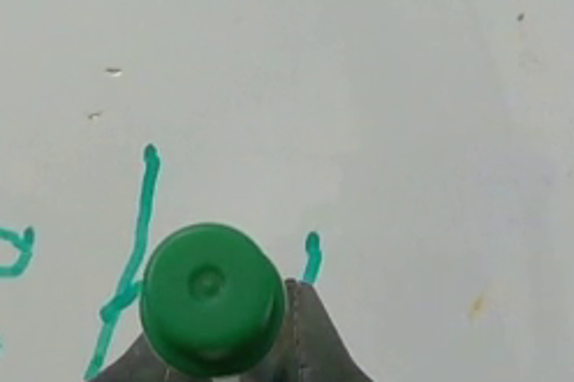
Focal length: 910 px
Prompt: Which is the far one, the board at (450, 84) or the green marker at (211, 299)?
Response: the board

